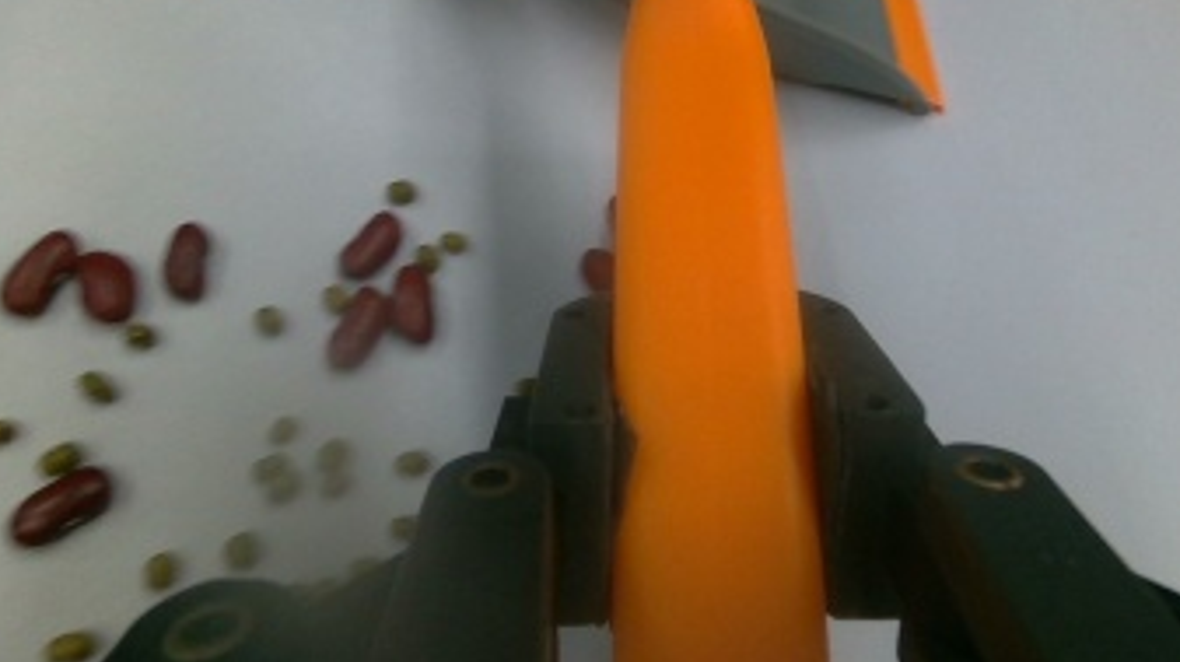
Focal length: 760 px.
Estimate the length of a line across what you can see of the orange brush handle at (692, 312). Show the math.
Physical size ≈ 2.1 cm
Opposite edges: (617, 315), (795, 309)
Size in the image = √((795 − 617)² + (315 − 309)²) = 178 px
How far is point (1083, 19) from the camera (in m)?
0.242
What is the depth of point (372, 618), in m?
0.063
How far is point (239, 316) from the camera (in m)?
0.139
